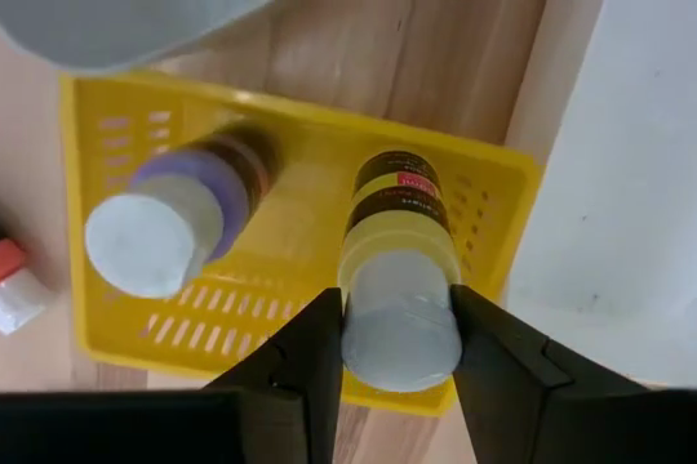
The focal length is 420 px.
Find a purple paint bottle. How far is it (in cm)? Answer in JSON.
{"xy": [167, 226], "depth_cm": 9.5}
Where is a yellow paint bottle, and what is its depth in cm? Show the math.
Location: (399, 271)
Edges: (338, 271), (458, 271)
Size in the image = 458 - 338 = 120 px
True size ~ 3.0 cm
Distance = focal length * true size / size in the image = 420 * 3.0 / 120 = 10.5 cm
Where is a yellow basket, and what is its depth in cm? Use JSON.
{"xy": [134, 114], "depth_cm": 15.5}
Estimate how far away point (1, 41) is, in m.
0.174
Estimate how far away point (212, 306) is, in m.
0.199
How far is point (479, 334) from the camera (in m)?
0.081
